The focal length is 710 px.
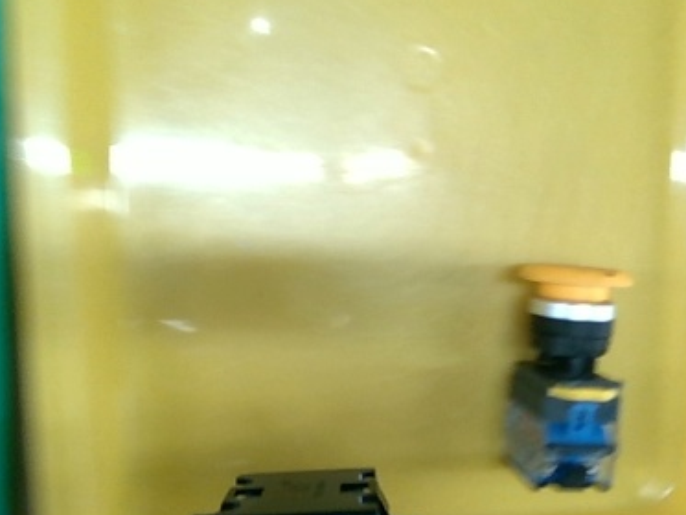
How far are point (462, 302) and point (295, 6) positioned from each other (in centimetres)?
12.2

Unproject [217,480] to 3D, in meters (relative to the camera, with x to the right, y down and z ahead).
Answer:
(-0.046, 0.083, 0.259)

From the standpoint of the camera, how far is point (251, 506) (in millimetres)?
144

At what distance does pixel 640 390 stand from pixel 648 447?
2.4cm

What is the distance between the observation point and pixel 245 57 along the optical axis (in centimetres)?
25.2

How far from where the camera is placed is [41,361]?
0.735ft

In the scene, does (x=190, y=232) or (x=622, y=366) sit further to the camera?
(x=622, y=366)

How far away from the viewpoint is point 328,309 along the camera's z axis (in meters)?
0.261

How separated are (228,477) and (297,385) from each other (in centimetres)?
4.2

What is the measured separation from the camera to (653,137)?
0.273 meters

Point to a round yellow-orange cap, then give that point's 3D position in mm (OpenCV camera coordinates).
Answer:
(574, 280), at (82, 8, 249)

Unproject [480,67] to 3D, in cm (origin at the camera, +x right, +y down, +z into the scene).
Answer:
(5.0, -6.9, 26.3)

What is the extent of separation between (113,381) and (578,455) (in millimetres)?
163

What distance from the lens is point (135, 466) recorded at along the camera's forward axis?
254 millimetres

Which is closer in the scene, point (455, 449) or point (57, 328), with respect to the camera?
point (57, 328)

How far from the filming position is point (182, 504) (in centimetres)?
25.8

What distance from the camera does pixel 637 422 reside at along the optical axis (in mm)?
280
